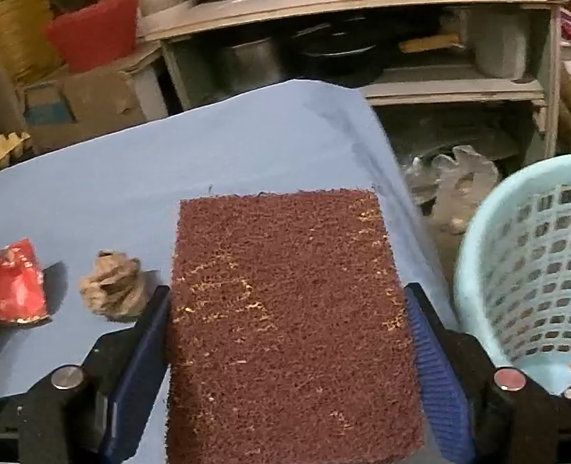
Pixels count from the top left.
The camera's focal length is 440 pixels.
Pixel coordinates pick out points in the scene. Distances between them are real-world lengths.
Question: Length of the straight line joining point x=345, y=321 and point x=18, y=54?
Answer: 106.7 cm

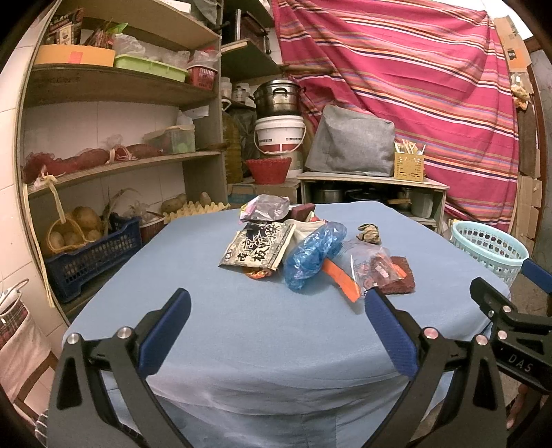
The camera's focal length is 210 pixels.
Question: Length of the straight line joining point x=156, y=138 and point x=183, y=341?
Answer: 80.3 cm

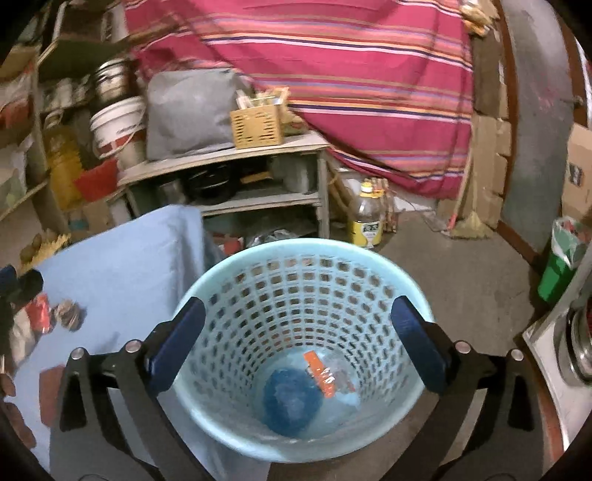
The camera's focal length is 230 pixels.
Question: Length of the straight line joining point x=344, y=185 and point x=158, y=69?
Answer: 115.3 cm

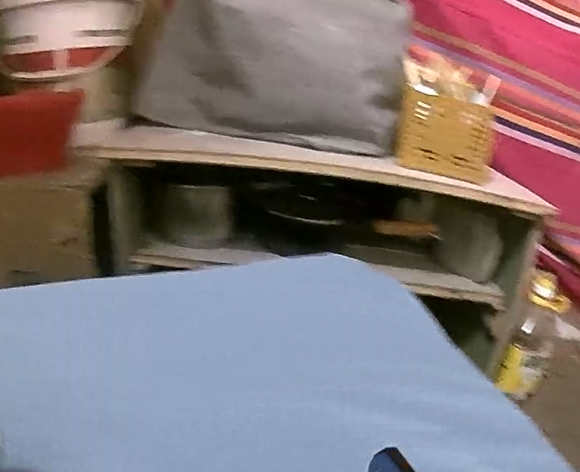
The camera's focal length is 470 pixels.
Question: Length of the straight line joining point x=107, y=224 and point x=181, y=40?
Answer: 38.2 cm

